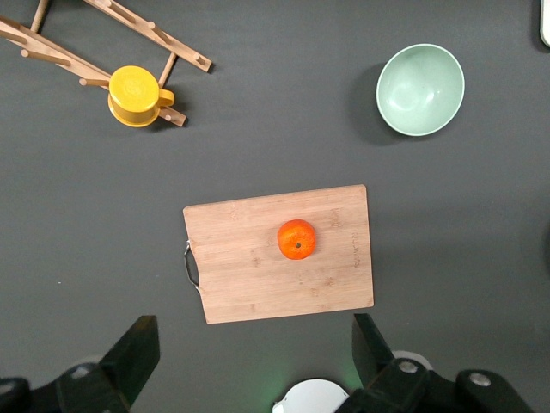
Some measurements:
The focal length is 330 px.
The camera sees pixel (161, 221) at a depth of 62 cm.
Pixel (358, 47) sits 54 cm from the camera.
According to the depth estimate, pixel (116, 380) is 11 cm from the camera.
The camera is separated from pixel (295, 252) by 56 cm.
